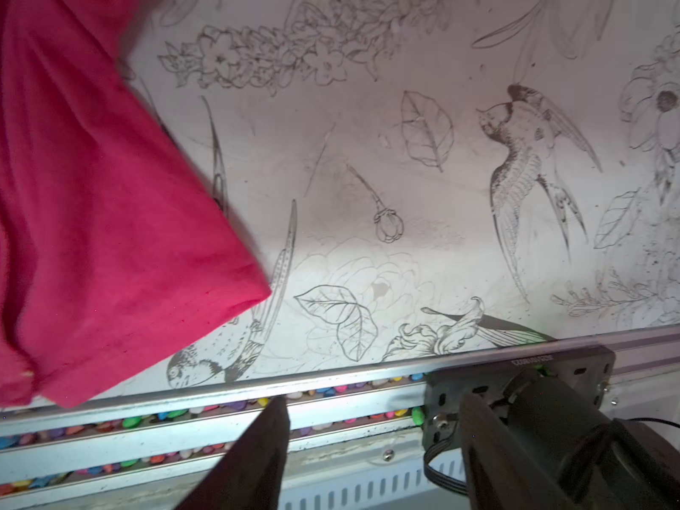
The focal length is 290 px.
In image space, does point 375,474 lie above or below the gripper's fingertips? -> below
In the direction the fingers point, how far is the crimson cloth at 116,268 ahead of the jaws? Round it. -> 7 cm
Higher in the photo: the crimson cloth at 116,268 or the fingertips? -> the crimson cloth at 116,268
